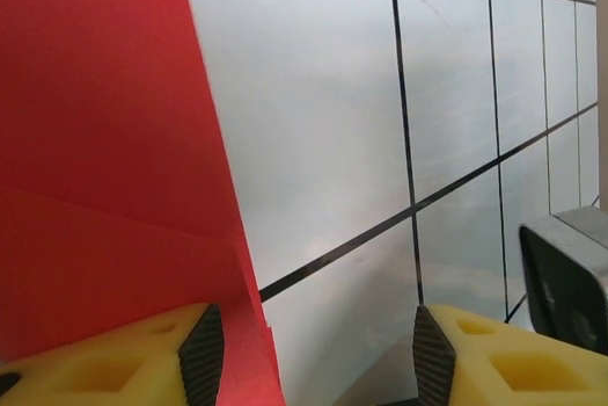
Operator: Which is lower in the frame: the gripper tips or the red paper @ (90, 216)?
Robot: In the frame, the gripper tips appear lower than the red paper @ (90, 216).
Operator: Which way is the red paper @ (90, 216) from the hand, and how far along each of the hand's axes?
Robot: Move the gripper 46 mm left, 21 mm up and 8 mm forward.
